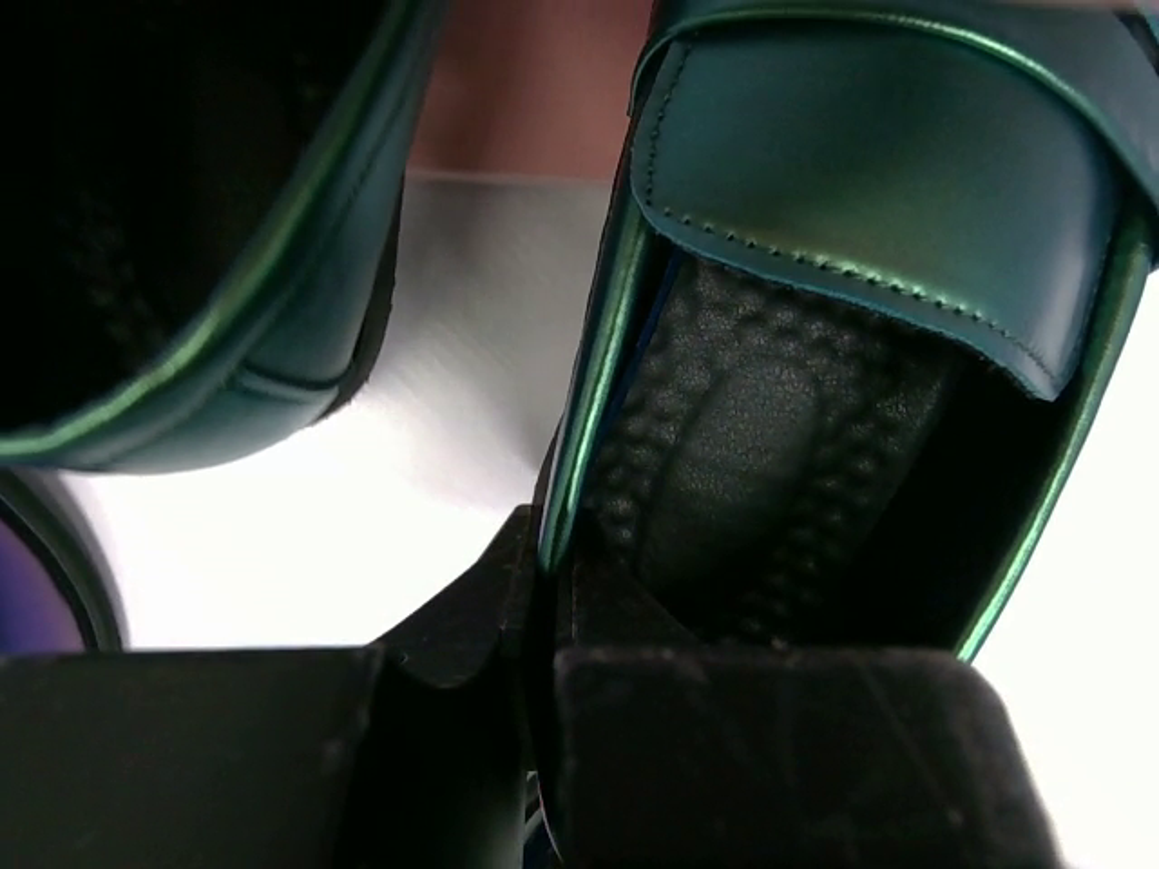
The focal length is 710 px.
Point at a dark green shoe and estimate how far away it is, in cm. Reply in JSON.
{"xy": [879, 252], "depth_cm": 8.0}
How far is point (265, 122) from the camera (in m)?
0.162
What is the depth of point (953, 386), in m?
0.138
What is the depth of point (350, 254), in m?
0.127
